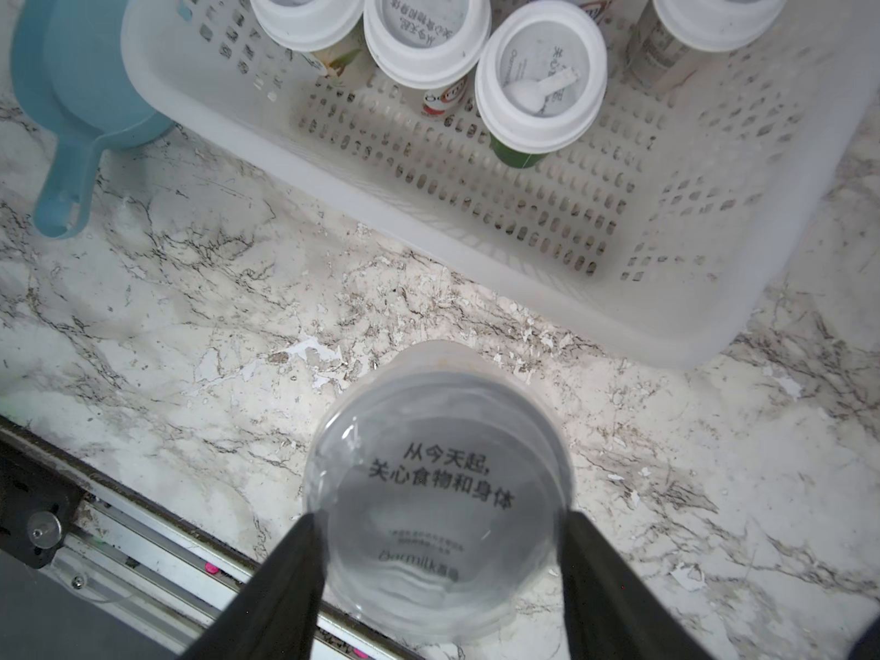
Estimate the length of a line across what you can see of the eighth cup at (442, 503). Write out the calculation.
Physical size ≈ 6.2 cm
Edges: (321, 419), (542, 572)
Apparent size = √((542 − 321)² + (572 − 419)²) = 269 px
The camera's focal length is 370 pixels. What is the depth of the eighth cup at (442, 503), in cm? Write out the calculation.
Distance = focal length × physical size ÷ apparent size = 370 × 6.2 ÷ 269 = 8.5 cm
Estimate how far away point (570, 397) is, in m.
0.287
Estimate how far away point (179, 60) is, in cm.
19.8
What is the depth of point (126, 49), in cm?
18.8
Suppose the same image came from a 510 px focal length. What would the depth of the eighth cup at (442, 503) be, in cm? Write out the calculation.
Distance = focal length × physical size ÷ apparent size = 510 × 6.2 ÷ 269 = 11.8 cm
